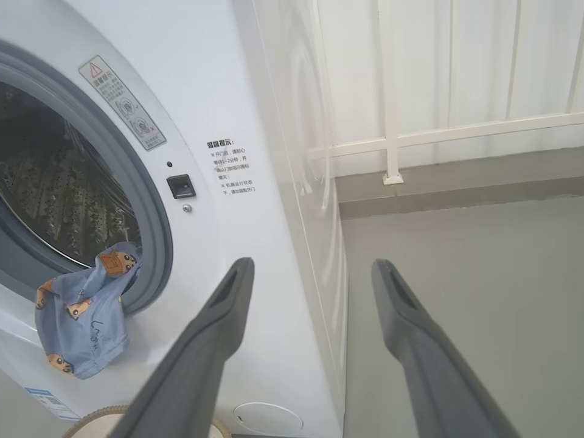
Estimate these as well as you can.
The white railing located at (492, 125) — depth, in millimetres?
Answer: Estimated at 1001 millimetres.
which is deeper pixel (89, 310) or pixel (569, 182)
Answer: The farther one is pixel (569, 182).
pixel (204, 153) or pixel (435, 171) nearer to camera
Answer: Pixel (204, 153) is closer.
Tell me the distance from the viewpoint to pixel (475, 245). Answer in millimetres.
Answer: 822 millimetres from the camera.
